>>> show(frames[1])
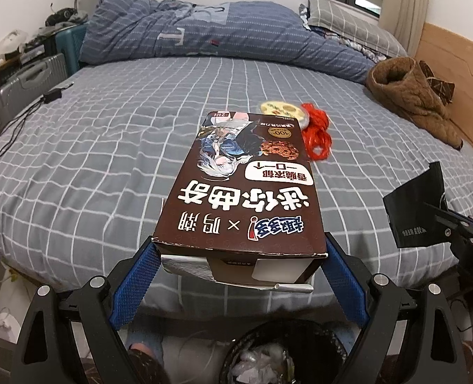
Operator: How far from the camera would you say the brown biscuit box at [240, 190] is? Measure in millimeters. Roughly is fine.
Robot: 122 millimeters, roughly.
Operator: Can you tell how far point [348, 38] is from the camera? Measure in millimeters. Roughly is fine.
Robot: Maybe 770 millimeters.
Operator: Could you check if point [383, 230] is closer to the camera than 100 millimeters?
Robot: no
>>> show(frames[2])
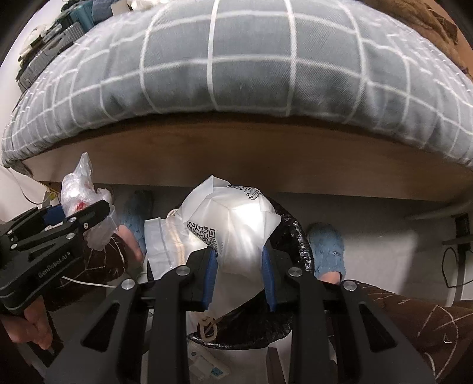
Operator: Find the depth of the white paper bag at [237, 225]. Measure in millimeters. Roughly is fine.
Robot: Close to 111 millimeters.
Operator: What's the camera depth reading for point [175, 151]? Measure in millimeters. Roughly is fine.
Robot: I'd say 204 millimeters.
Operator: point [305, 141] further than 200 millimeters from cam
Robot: no
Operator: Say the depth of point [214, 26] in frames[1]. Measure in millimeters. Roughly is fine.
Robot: The depth is 711 millimeters.
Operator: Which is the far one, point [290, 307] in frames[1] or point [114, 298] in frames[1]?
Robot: I think point [290, 307] in frames[1].
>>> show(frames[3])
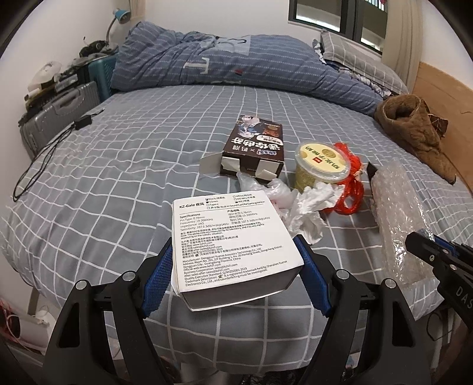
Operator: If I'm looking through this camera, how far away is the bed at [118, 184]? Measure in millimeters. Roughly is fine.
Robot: Close to 252 millimeters.
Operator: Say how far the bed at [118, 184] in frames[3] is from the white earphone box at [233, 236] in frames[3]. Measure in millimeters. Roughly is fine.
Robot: About 244 millimeters, straight-line.
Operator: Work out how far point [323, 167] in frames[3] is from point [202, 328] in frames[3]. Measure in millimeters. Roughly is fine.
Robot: Just about 236 millimeters.
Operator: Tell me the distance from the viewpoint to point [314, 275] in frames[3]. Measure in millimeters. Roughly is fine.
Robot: Point [314, 275] in frames[3] sits about 77 millimeters away.
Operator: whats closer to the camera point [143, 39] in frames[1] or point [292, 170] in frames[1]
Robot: It's point [292, 170] in frames[1].
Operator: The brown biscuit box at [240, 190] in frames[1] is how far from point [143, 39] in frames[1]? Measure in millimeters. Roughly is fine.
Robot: Roughly 1005 millimeters in a straight line.
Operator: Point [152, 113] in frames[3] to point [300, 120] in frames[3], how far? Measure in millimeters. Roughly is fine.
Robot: About 464 millimeters.
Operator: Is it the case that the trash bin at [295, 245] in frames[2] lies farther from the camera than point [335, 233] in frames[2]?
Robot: no
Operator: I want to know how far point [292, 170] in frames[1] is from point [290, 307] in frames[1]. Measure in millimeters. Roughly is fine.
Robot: They're about 171 millimeters apart.
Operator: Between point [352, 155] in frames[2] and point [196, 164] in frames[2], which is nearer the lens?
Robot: Point [352, 155] in frames[2] sits closer.
